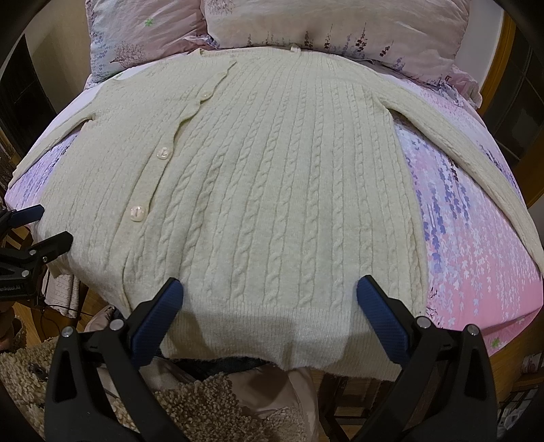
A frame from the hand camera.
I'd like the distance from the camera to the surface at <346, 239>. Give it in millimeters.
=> Somewhere near 119 millimeters.
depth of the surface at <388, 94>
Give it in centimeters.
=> Somewhere near 22.6 centimeters.
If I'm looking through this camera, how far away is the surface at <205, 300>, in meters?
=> Maybe 0.101 meters.
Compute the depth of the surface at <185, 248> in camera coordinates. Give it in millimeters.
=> Looks like 112 millimeters.
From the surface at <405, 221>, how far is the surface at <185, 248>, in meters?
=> The distance is about 0.145 meters.
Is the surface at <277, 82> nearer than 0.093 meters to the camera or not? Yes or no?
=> no
